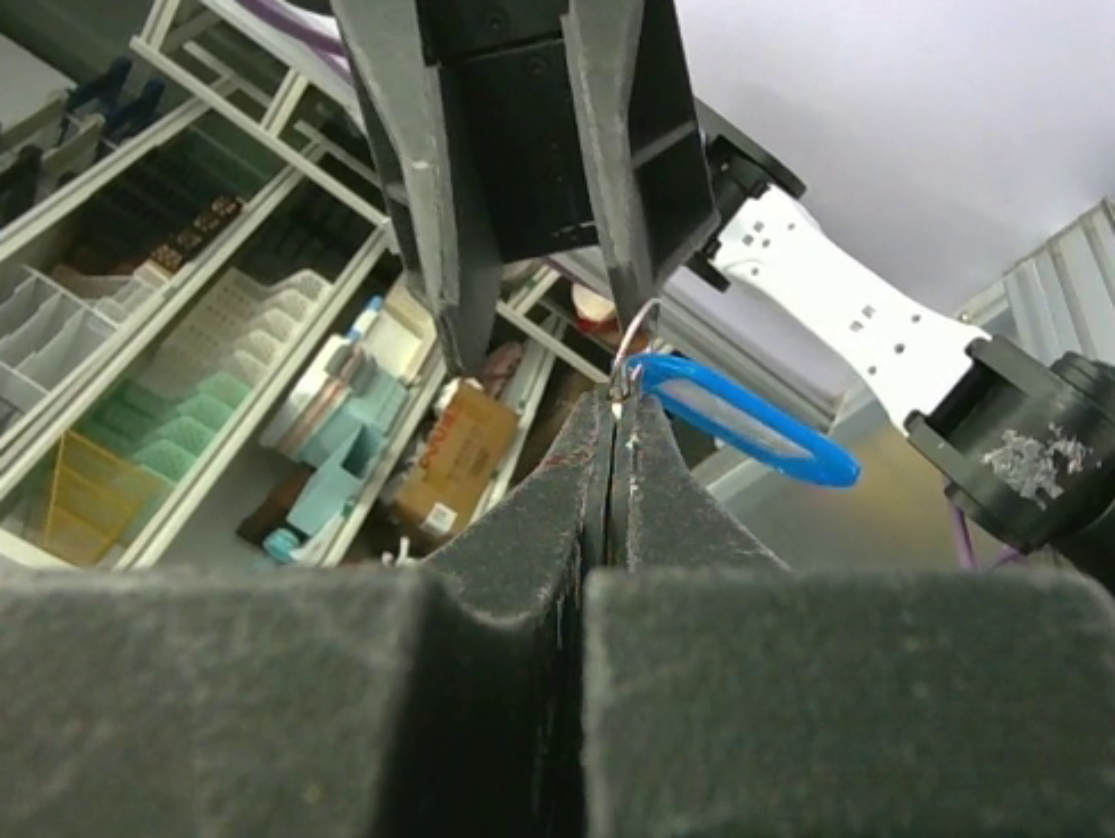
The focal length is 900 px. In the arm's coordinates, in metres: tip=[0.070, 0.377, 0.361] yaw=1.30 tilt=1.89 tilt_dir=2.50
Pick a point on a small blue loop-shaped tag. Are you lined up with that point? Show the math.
Small blue loop-shaped tag: pixel (690, 390)
Spot straight below the gripper: below the image
Offset right in the image ≈ 0.009 m
Offset up in the image ≈ 0.004 m
Image right, in the arm's axes = (cos(yaw), sin(yaw)) = (cos(1.30), sin(1.30)) = (0.267, 0.964)
Image up, in the arm's axes = (-sin(yaw), cos(yaw)) = (-0.964, 0.267)
Move = offset right · image right + offset up · image up = 0.009 · (0.267, 0.964) + 0.004 · (-0.964, 0.267) = (-0.001, 0.010) m
Target = tip + move = (0.070, 0.377) + (-0.001, 0.010) = (0.069, 0.387) m
Distance to move = √((-0.001)² + 0.010²) = 0.010 m
Lined up (within 0.02 m)? 0.010 < 0.02, so yes
